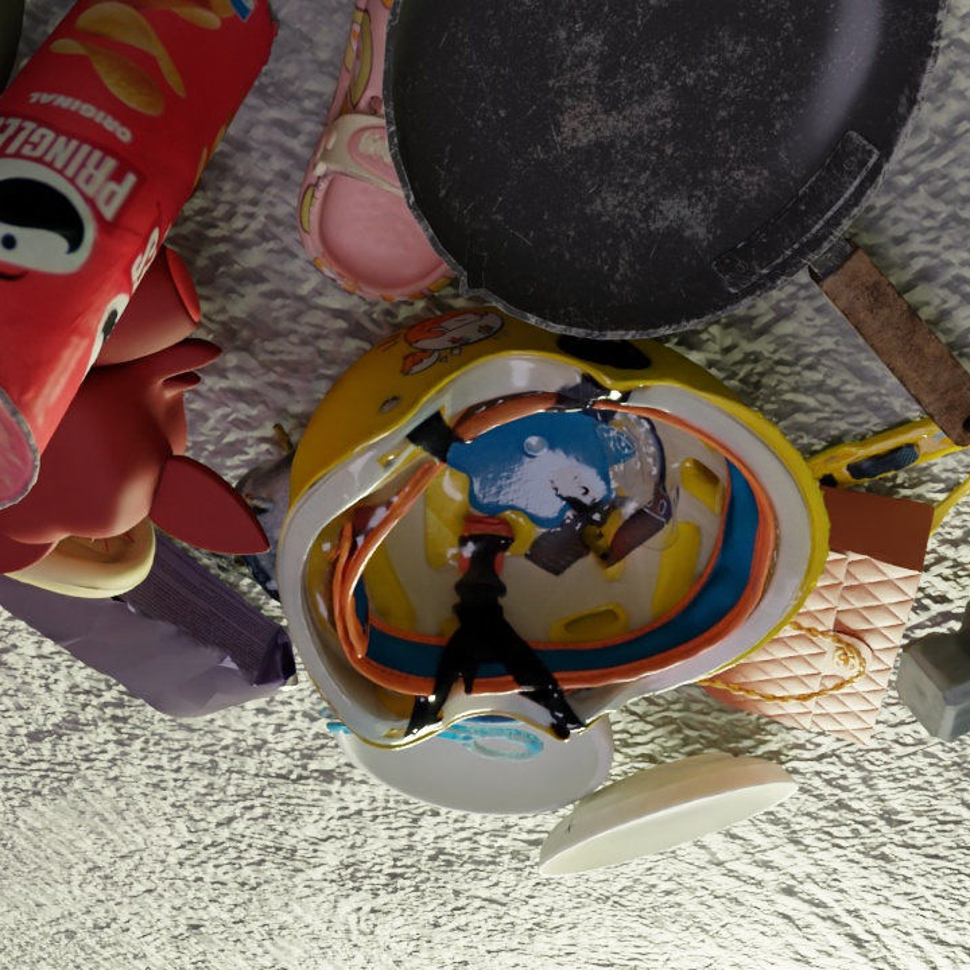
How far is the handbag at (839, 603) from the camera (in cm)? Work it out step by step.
Opposite edges: (860, 493), (783, 725)
Actual span across the line of sight ≈ 13.3 cm
Span in pixels = √((860 - 783)² + (725 - 493)²) = 244 px
Focal length ≈ 1240 px
Distance from the camera = focal length · actual span / span in pixels = 1240 · 13.3 / 244 = 67.6 cm
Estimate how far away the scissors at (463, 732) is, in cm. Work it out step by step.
Opposite edges: (320, 714), (542, 742)
Actual span across the line of sight ≈ 13.1 cm
Span in pixels = √((542 - 320)² + (742 - 714)²) = 224 px
Distance from the camera = focal length · actual span / span in pixels = 1240 · 13.1 / 224 = 72.5 cm
